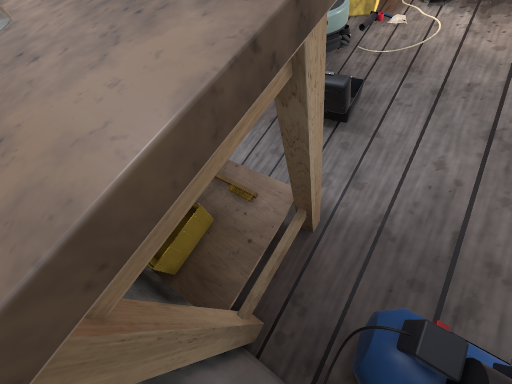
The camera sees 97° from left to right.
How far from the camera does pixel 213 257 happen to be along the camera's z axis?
76.3 centimetres

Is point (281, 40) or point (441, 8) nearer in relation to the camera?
point (281, 40)

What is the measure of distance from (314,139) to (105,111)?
410mm

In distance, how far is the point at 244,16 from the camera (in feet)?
0.608

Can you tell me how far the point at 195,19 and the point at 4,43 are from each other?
0.310 m

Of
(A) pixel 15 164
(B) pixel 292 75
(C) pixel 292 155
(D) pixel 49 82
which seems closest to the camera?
(A) pixel 15 164

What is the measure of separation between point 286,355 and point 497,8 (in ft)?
7.392

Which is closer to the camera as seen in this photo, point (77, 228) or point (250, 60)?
point (77, 228)

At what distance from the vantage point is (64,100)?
0.612ft

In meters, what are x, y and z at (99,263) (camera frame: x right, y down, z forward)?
(-0.094, 0.043, 0.136)

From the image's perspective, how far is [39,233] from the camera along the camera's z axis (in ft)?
0.392

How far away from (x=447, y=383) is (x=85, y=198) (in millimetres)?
662

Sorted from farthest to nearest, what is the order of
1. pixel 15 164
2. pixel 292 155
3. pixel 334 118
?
1. pixel 334 118
2. pixel 292 155
3. pixel 15 164

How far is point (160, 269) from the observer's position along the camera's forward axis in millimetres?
686

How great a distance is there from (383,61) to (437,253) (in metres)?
1.169

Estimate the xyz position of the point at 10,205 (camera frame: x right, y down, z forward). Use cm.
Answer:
(-14.8, 0.8, 13.7)

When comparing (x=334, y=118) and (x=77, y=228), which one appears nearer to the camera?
(x=77, y=228)

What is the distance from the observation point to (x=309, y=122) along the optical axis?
0.429m

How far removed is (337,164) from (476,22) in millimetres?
1309

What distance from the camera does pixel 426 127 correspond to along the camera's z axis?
1.095 metres

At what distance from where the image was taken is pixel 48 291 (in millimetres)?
117

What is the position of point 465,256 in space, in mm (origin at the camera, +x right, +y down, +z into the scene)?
(750, 231, 808)

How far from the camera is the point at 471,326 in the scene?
71.5 cm
